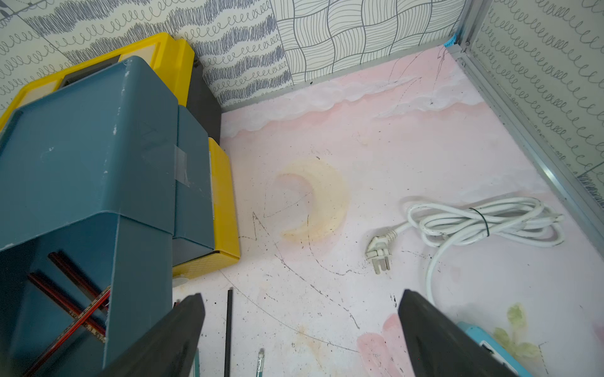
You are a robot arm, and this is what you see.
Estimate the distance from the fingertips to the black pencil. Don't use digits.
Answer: Twenty-eight centimetres.
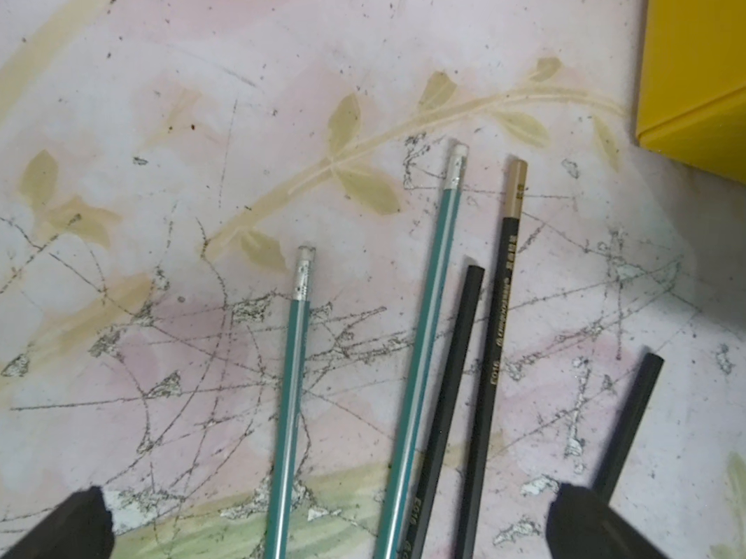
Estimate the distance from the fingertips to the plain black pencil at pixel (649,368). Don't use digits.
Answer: Eighteen centimetres.
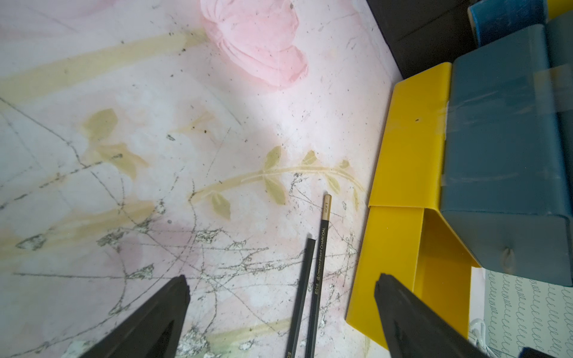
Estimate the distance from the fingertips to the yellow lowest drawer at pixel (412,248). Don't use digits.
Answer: Sixteen centimetres.
